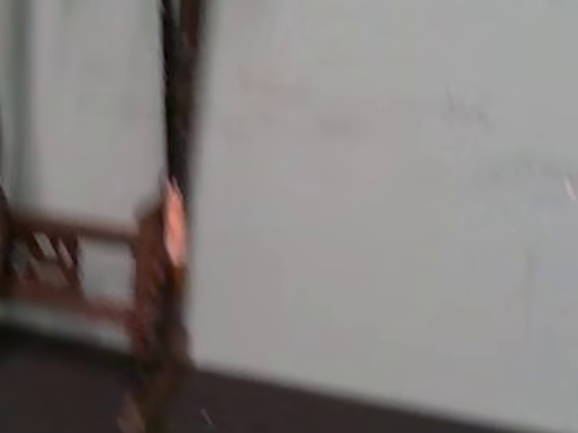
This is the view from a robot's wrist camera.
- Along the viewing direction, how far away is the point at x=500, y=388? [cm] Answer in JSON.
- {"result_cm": 42.0}
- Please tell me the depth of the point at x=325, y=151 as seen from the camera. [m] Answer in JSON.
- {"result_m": 0.394}
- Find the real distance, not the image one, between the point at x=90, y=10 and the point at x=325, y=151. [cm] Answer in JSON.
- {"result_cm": 15.0}
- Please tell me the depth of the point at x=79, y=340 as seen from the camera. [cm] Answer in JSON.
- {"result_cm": 45.5}
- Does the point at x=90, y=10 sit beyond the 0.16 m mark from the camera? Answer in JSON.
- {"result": true}
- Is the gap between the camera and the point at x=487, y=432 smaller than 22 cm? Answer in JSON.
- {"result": false}
